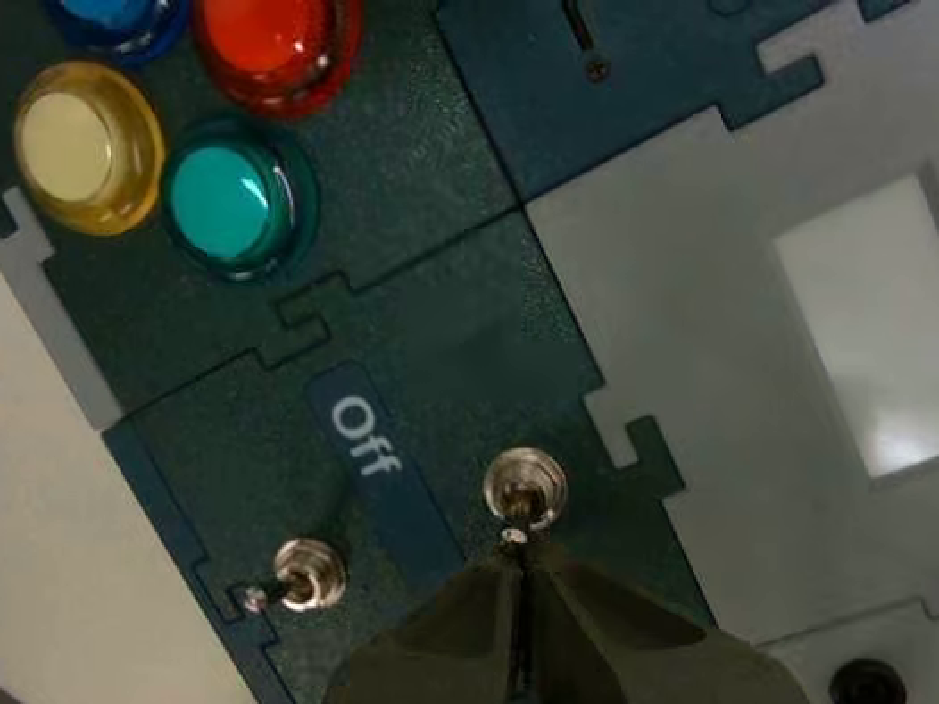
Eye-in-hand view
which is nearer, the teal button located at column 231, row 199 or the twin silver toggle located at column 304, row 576 That would be the teal button.
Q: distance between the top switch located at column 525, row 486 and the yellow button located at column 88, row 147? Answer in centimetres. Straight line: 10.8 centimetres.
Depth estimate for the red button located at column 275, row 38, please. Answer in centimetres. Estimated at 13.3 centimetres.
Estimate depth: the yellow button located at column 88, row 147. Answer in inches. Estimated at 5.8 inches.
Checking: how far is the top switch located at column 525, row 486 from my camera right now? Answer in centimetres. Depth: 15.4 centimetres.
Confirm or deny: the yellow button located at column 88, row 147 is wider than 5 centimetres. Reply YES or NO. NO
